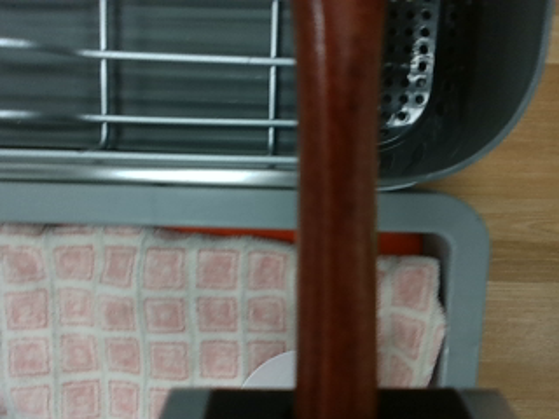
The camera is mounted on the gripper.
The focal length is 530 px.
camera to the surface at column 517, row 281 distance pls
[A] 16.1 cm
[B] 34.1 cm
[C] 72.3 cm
B
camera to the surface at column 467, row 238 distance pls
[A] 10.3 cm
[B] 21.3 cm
B
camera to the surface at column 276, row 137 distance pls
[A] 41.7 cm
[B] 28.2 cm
B
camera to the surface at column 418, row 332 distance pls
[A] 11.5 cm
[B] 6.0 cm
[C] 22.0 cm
C
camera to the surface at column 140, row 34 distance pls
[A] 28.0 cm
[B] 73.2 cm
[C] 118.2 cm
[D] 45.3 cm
A
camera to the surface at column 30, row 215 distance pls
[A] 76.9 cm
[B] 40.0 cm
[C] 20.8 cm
C
